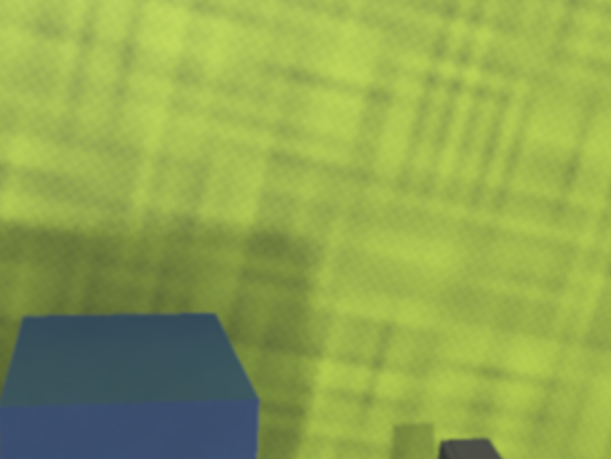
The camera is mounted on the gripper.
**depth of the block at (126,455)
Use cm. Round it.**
10 cm.

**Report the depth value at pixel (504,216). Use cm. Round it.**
15 cm.

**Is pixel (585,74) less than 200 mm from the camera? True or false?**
True.

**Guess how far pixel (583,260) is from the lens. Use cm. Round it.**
15 cm.

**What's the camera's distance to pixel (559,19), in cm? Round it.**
14 cm.

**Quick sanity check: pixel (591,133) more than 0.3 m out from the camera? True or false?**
False.

